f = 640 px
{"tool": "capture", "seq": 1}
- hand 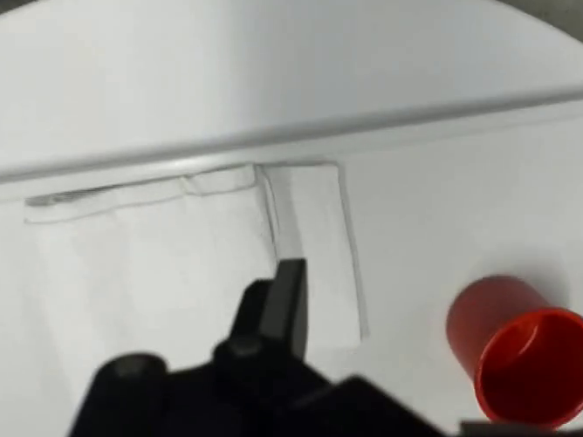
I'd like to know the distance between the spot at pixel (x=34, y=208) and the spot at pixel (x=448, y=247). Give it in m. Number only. 0.283
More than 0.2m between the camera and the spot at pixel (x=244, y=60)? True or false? True.
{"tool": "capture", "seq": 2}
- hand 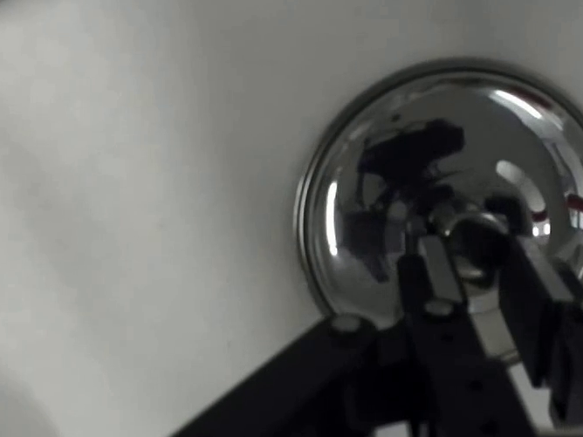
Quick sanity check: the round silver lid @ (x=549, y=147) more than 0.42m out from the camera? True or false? False.
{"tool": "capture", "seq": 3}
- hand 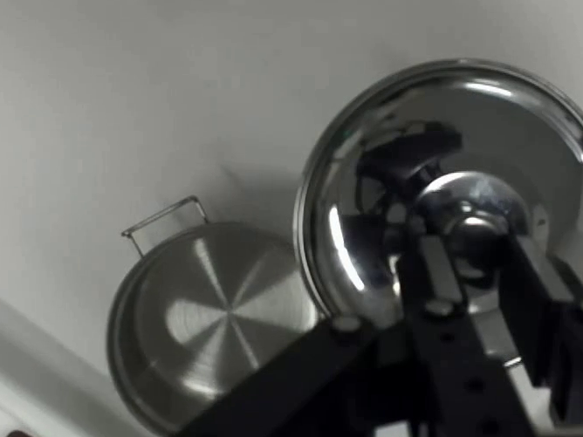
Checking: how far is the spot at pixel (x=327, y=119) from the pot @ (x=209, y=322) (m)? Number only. 0.110
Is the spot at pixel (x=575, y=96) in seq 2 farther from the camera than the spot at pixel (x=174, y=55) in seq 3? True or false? False.
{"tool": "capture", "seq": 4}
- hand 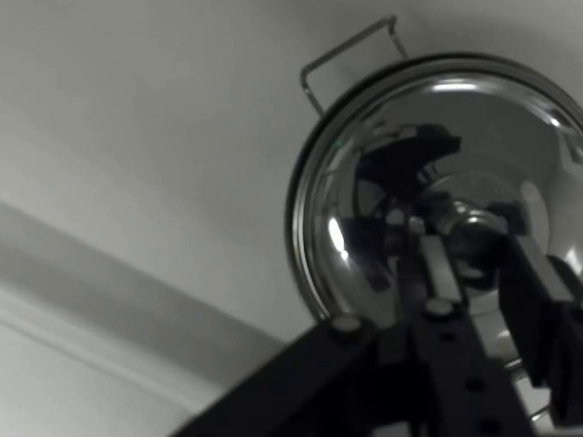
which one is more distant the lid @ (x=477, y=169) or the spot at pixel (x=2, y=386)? spot at pixel (x=2, y=386)
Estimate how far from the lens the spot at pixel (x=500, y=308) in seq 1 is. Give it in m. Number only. 0.426
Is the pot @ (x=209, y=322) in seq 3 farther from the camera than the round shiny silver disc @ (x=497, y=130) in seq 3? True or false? True.
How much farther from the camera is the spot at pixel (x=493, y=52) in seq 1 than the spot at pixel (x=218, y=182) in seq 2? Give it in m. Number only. 0.247
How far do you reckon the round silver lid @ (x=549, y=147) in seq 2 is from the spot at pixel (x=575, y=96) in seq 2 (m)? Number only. 0.017
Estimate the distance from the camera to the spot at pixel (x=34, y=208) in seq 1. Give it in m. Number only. 0.428
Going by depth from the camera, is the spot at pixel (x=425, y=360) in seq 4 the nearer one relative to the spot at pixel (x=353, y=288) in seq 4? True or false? True.
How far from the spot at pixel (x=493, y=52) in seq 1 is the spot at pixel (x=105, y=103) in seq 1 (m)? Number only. 0.262
